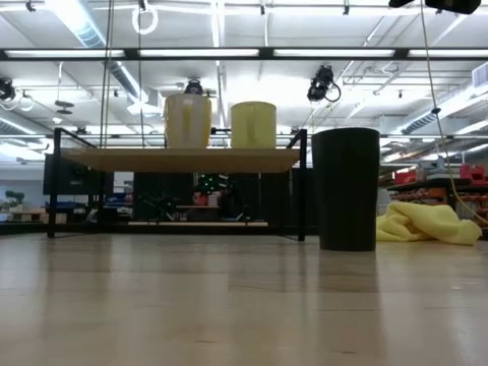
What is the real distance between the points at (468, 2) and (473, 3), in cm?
2.1
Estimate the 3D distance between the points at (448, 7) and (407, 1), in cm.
10.1
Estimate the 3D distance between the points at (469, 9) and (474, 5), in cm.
0.9
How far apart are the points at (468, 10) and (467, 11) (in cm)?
0.2
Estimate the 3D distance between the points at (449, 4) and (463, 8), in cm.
1.5
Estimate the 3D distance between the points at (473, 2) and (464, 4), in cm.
2.2
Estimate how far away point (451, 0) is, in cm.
37.2
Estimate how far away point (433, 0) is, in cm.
38.9
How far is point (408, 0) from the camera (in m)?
0.317
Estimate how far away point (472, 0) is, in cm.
34.7
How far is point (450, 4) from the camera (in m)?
0.374
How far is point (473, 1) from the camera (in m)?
0.347
